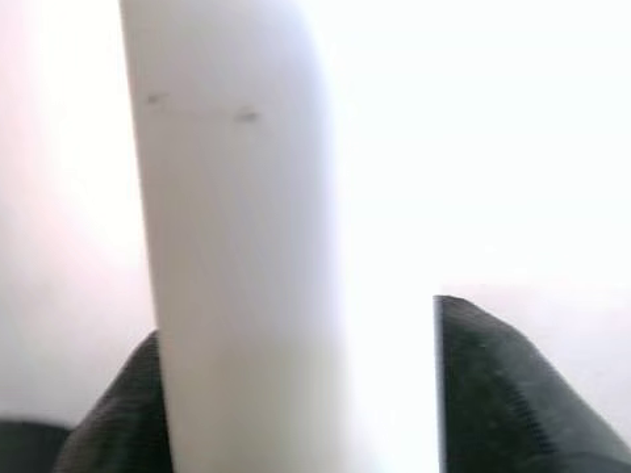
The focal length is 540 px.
From where this photo was taken, how far away is the spot at pixel <303, 100>? 5.5 cm
Camera distance of the spot at pixel <137, 400>? 6.7 cm
From the camera, how far is the spot at pixel <476, 385>? 6.9 cm
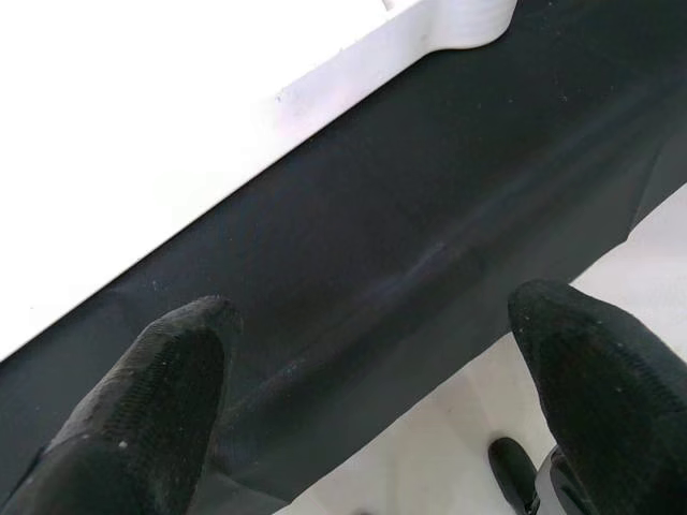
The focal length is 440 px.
From where this photo was taken, how far away is the spot at pixel <631, 493>? 6.4 cm
Camera distance of the spot at pixel <442, 39>? 19.8 cm
From the camera, how far is the spot at pixel <188, 489>? 7.0 cm
